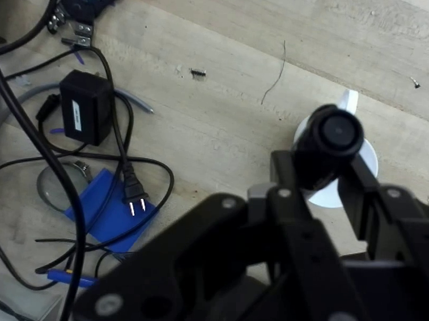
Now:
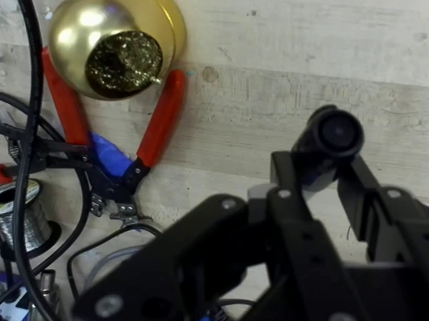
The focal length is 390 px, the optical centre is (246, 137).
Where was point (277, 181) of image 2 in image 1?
on the gripper
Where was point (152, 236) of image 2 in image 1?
[92, 72]
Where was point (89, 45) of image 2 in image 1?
out of view
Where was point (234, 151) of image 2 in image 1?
out of view
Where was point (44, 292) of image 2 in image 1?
out of view
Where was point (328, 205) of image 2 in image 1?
[255, 67]
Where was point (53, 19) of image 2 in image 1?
out of view
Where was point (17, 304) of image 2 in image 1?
out of view
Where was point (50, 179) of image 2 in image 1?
out of view
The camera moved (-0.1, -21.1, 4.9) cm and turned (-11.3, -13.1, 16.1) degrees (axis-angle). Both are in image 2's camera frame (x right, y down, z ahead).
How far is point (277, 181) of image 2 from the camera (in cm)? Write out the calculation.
Match in image 1: it moves with the camera, so can't triangulate
Estimated depth ≈ 14.8 cm
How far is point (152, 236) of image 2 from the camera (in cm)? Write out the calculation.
Match in image 1: (92, 72)
Lens distortion: small
Corrected for the turn = (92, 72) rotated by (11.3, 13.1, -16.1) degrees = (161, 30)
Disparity in y = 30 − 236 = -206 px
Pixels from centre = 30 − 137 = -107 px
Depth = (focal length × move down − pixels from centre × move ahead) / disparity = (390 × (-21.1) − (-107) × 4.9) / (-206) = (-8229 − (-524.3)) / (-206) = -7704.7 / (-206) = 37.4 cm
